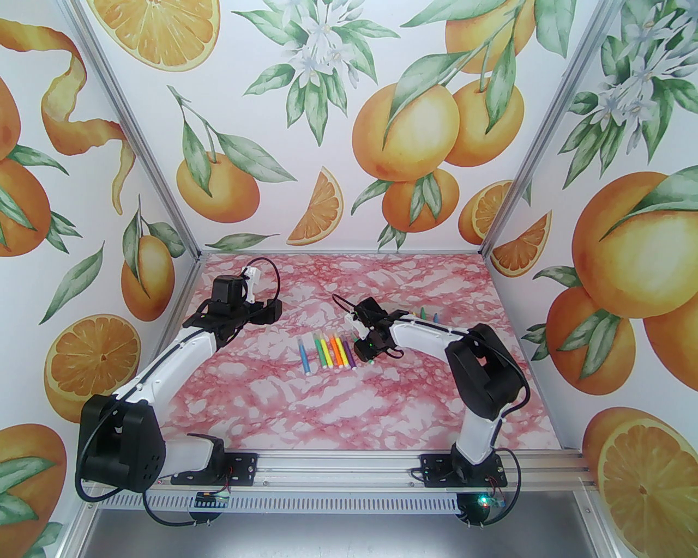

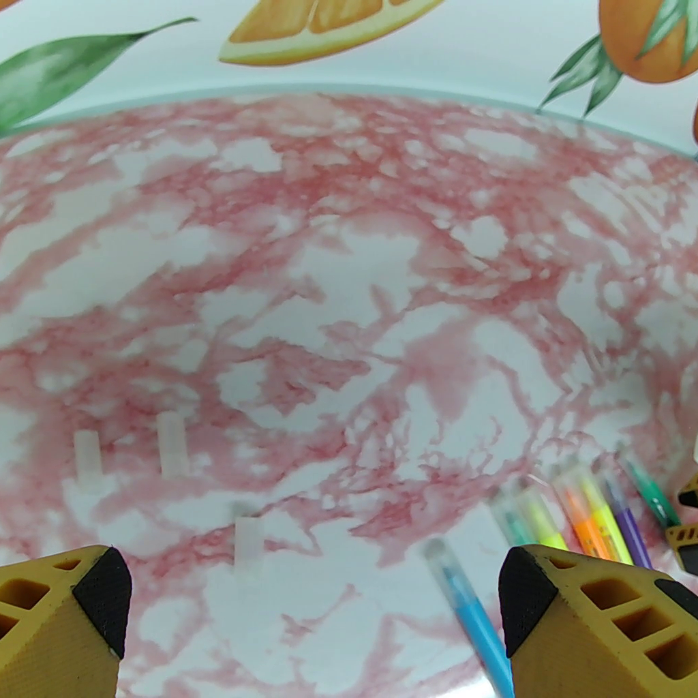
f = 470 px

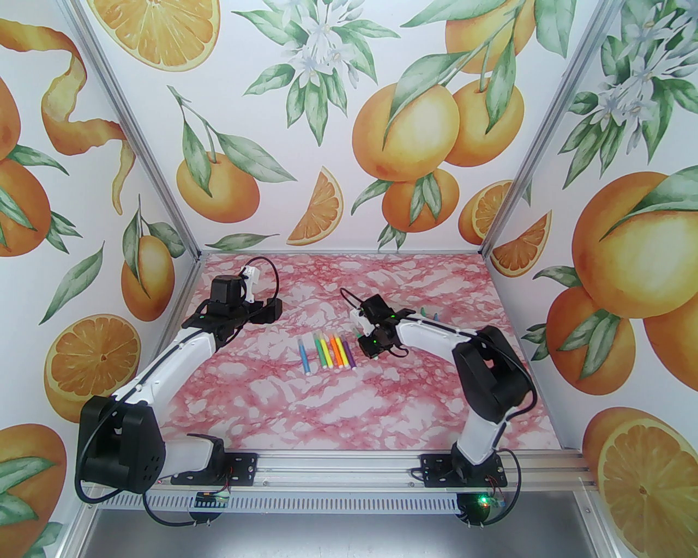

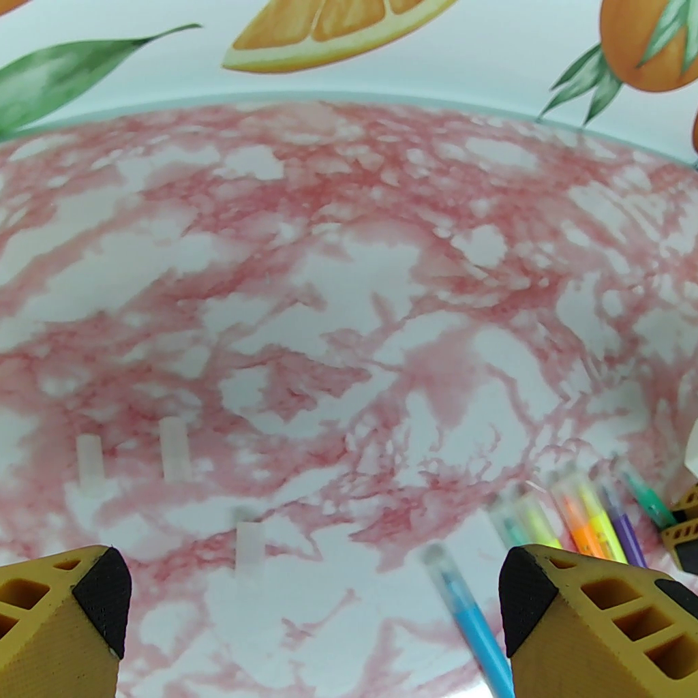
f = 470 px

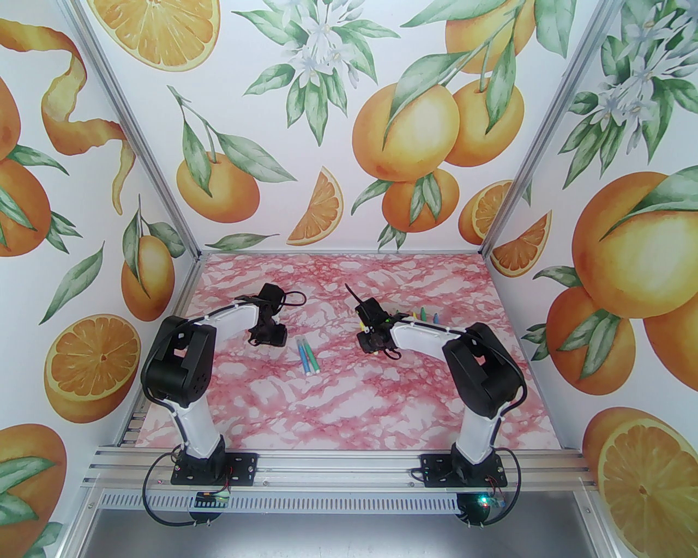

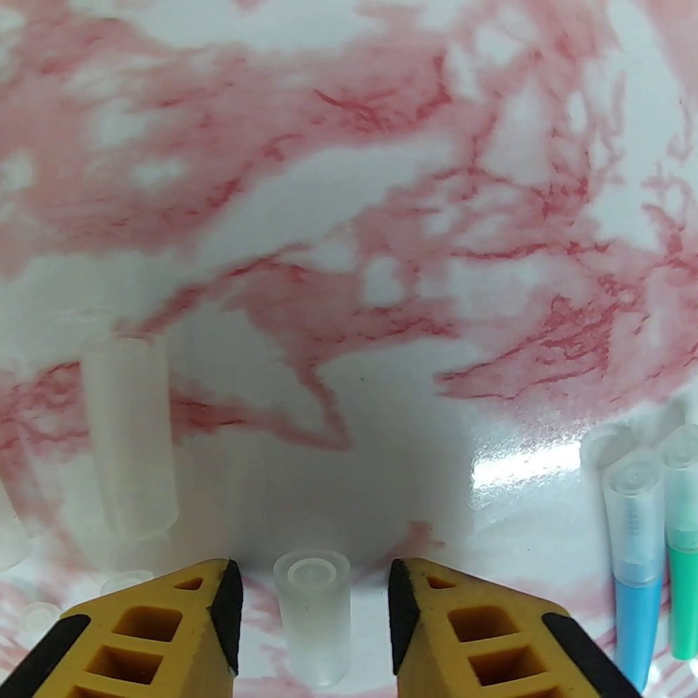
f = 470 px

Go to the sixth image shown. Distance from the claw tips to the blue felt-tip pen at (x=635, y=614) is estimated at 10.1 cm.
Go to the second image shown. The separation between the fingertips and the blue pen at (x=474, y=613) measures 19.3 cm.
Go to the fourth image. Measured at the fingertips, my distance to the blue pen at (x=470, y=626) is 19.7 cm.
